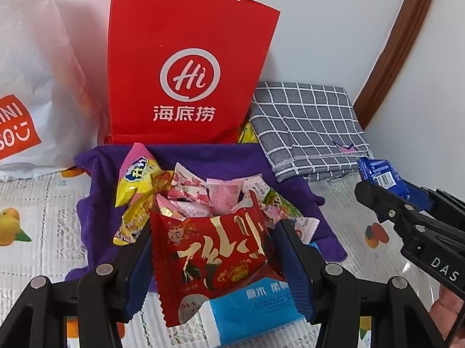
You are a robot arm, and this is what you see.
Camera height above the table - 28.8 cm
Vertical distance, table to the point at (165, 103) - 10.6 cm
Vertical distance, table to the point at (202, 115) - 8.5 cm
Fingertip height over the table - 17.5 cm
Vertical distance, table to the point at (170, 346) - 0.0 cm
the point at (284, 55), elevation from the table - 17.2 cm
